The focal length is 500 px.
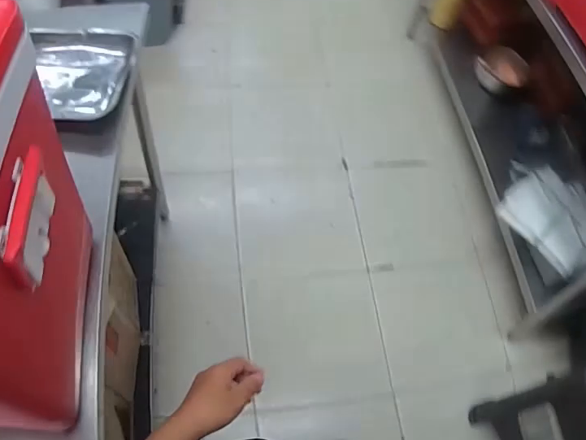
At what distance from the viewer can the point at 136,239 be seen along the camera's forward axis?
132.6 centimetres

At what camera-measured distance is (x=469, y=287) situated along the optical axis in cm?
155.3

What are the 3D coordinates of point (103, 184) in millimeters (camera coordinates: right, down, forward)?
(-276, -49, 693)

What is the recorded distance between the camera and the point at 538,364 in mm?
1446

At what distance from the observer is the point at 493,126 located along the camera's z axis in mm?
1666

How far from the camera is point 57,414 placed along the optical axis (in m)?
0.513

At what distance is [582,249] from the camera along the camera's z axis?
1.248m

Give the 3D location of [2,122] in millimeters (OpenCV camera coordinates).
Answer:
(-223, -70, 332)

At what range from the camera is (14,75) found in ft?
1.137

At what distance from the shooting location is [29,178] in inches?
13.92

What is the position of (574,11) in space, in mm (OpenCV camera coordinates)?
(695, -514, 1028)

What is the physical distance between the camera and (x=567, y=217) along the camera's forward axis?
1321 millimetres
